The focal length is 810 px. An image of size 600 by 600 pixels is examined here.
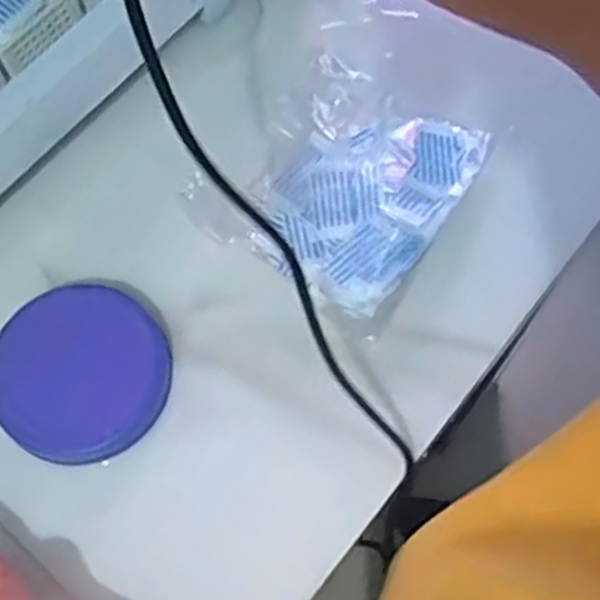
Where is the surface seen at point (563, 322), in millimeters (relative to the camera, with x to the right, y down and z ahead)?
(395, 33, 1227)

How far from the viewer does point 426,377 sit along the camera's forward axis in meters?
0.561

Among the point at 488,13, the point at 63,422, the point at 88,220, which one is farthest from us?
the point at 88,220

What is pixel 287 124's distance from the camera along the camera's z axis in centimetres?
58.9

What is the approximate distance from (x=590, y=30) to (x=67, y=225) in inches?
15.97

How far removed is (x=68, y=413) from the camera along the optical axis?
0.529 m

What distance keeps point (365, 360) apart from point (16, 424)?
23.4 centimetres

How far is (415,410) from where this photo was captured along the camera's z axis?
55.8 centimetres

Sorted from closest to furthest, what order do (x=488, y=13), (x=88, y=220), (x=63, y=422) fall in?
1. (x=488, y=13)
2. (x=63, y=422)
3. (x=88, y=220)

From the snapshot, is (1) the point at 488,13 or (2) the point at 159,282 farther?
(2) the point at 159,282

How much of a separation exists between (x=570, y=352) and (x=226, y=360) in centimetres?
84.0

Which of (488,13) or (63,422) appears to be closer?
(488,13)

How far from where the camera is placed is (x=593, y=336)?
1226mm

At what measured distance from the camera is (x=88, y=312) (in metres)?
0.552

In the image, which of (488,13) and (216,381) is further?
(216,381)

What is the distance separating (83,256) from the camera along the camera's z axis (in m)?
0.584

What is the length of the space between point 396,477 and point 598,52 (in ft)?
1.016

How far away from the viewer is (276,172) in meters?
0.582

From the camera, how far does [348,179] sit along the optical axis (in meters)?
0.582

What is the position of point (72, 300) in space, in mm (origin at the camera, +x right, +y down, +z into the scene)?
(-157, 0, 559)

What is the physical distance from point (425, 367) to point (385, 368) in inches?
1.07

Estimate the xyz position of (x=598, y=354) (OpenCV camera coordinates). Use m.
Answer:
(0.454, 0.083, 1.246)

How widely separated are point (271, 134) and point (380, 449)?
237 millimetres
